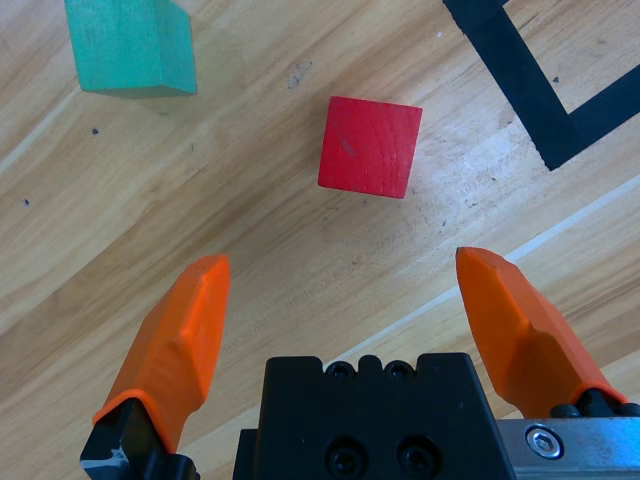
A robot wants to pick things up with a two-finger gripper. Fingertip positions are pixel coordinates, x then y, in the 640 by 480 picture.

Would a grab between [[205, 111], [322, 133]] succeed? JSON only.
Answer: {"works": false, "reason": "finger_hits_object"}

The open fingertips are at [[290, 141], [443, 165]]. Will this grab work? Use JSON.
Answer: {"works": true}

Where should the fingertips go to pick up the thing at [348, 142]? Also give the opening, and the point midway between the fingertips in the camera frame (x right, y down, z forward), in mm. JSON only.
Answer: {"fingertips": [[307, 137], [429, 155]], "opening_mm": 62, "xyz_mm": [24, -49, 199]}

